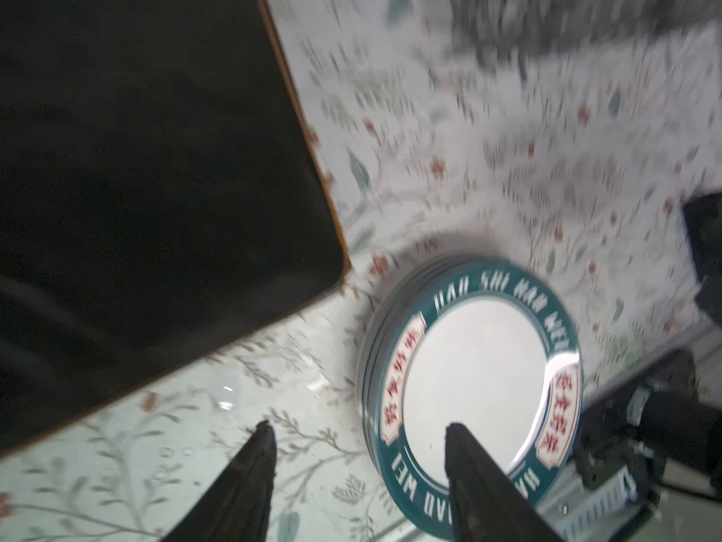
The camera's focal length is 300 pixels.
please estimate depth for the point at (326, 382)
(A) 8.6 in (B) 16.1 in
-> (A) 8.6 in
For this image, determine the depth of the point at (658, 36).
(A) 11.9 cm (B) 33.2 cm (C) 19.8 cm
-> (B) 33.2 cm
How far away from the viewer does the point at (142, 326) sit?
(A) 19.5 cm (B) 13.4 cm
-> (B) 13.4 cm
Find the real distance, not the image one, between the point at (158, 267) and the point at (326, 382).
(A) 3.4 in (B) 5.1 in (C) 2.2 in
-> (B) 5.1 in
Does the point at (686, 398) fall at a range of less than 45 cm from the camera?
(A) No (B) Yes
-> (B) Yes
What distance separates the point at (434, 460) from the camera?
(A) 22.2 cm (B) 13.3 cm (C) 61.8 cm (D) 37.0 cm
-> (A) 22.2 cm
